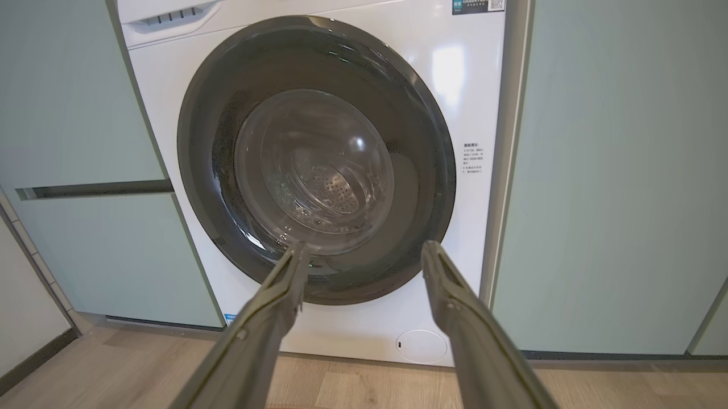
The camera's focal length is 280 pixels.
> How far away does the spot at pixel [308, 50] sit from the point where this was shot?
The spot at pixel [308, 50] sits about 41.0 cm away.
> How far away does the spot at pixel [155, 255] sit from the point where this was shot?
The spot at pixel [155, 255] sits about 67.3 cm away.
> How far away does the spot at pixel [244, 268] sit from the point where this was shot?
The spot at pixel [244, 268] sits about 58.1 cm away.
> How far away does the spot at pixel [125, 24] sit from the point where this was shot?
The spot at pixel [125, 24] sits about 46.7 cm away.
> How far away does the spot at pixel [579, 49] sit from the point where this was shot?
The spot at pixel [579, 49] sits about 38.4 cm away.
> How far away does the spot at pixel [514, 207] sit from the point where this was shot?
The spot at pixel [514, 207] sits about 48.2 cm away.
